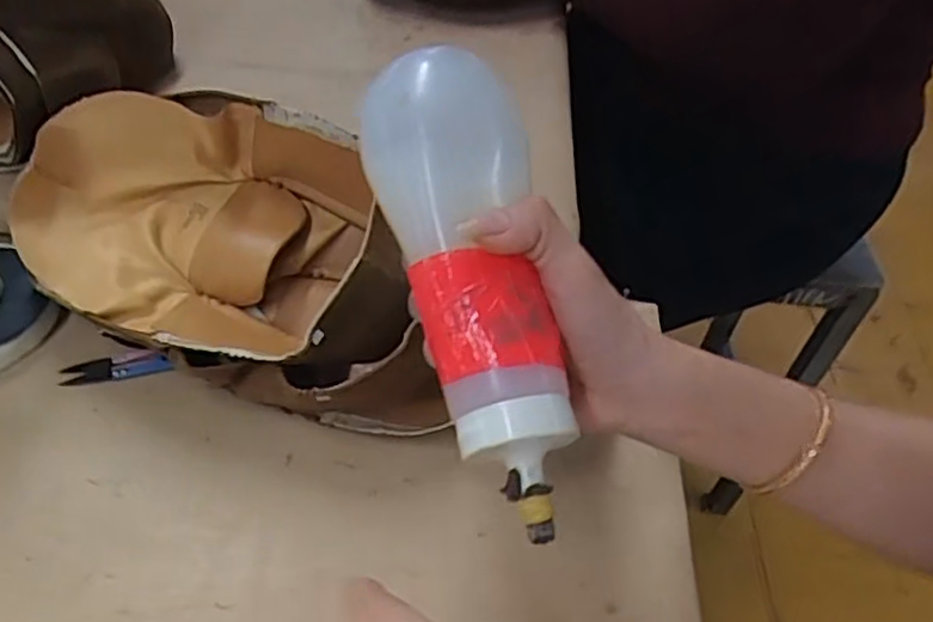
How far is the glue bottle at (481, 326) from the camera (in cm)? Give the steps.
Opposite edges: (425, 48), (534, 544)
True size ~ 20.4 cm
Size in the image = sqrt((534 - 425)**2 + (544 - 48)**2) = 508 px
Focal length ~ 770 px
Depth = focal length * true size / size in the image = 770 * 20.4 / 508 = 30.9 cm
